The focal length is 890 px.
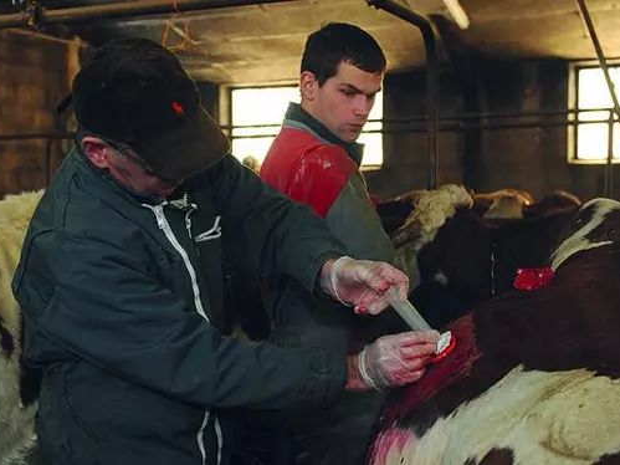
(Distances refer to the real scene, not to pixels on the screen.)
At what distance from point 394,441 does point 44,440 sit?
2.32 feet

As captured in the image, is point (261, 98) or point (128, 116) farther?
point (261, 98)

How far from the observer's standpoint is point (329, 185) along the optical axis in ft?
7.13

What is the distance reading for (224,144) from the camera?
5.68 ft

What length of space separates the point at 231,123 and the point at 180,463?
8.12 meters

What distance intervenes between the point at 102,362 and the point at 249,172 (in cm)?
62

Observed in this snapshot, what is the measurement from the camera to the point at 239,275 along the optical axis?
2.45 meters

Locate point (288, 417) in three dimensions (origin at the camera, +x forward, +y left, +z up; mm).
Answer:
(2454, 58, -506)

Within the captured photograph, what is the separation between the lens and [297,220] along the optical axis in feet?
6.25

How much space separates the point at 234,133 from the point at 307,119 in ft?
25.5

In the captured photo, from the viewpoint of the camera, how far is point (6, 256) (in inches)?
96.5

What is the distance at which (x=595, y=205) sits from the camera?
245 cm

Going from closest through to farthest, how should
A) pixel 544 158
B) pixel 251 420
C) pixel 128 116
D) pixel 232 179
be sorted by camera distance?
1. pixel 128 116
2. pixel 232 179
3. pixel 251 420
4. pixel 544 158

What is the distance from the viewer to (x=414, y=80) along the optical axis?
9.08 meters

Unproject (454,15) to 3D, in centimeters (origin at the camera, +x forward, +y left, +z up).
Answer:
(681, -109, 164)

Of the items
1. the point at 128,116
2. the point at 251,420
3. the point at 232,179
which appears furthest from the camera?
the point at 251,420

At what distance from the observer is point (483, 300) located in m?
2.81

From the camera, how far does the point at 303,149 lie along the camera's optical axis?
2.24 metres

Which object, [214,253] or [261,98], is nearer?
[214,253]

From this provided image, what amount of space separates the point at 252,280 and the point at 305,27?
5.47 metres

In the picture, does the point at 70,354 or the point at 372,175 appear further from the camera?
the point at 372,175

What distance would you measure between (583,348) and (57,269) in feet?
3.03

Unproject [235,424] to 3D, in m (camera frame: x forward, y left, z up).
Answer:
(2.42, 0.20, -0.52)
